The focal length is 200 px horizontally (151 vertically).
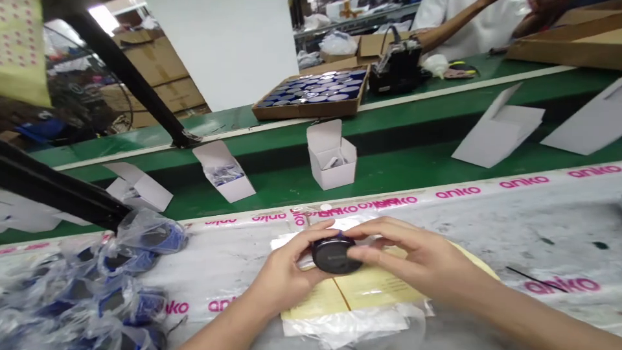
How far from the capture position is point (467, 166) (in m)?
0.451

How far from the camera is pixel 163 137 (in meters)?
0.748

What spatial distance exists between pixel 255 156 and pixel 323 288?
1.274 feet

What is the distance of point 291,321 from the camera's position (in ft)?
0.732

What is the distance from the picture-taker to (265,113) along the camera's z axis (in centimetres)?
66.1

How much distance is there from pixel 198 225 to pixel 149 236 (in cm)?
9.1

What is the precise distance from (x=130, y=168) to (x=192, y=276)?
0.307m

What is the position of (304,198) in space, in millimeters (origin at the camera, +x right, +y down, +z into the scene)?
(-15, 64, 407)

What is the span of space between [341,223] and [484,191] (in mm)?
234

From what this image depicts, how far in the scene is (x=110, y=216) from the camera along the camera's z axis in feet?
0.883

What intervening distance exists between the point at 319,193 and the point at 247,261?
0.213 metres

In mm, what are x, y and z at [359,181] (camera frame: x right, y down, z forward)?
(94, 20, 440)

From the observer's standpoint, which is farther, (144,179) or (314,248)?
(144,179)

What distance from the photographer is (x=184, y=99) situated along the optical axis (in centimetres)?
167.3

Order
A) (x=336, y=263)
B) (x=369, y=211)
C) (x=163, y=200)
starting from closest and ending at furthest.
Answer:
(x=336, y=263) < (x=369, y=211) < (x=163, y=200)

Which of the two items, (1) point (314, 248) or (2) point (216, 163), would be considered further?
(2) point (216, 163)

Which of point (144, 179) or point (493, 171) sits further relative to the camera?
point (493, 171)

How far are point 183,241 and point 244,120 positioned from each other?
1.987ft

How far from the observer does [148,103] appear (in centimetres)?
50.5

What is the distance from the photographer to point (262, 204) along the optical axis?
15.72 inches

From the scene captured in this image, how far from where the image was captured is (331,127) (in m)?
0.370

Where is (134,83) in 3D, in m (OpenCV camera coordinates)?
(-0.445, -0.311, 0.465)

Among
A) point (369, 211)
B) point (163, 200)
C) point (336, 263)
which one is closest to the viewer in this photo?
point (336, 263)
